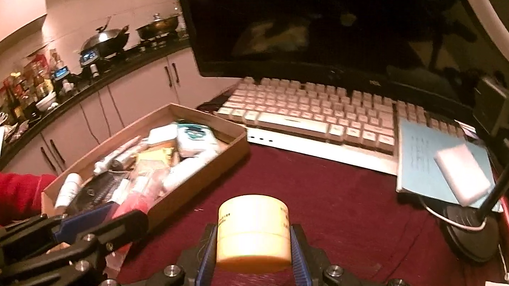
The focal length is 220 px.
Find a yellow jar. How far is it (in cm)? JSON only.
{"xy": [253, 233], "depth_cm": 10.2}
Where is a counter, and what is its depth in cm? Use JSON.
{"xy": [345, 215], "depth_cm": 21.7}
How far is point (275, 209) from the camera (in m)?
0.11
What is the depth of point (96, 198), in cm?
22.1
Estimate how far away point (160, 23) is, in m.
1.04
